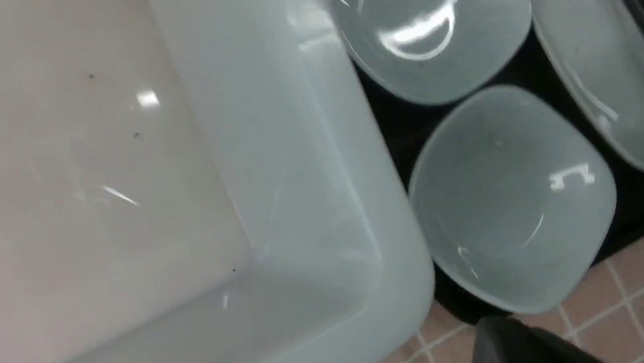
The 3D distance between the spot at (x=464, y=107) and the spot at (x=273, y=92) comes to 17 centimeters.
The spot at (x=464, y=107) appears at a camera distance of 36 centimeters.
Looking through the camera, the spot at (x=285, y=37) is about 21 centimeters away.
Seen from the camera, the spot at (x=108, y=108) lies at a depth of 32 centimeters.
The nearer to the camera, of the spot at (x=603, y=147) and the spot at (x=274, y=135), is the spot at (x=274, y=135).
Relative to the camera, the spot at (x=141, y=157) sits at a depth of 32 centimeters.
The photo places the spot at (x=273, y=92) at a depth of 23 centimeters.
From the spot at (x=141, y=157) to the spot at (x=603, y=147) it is 30 centimeters.
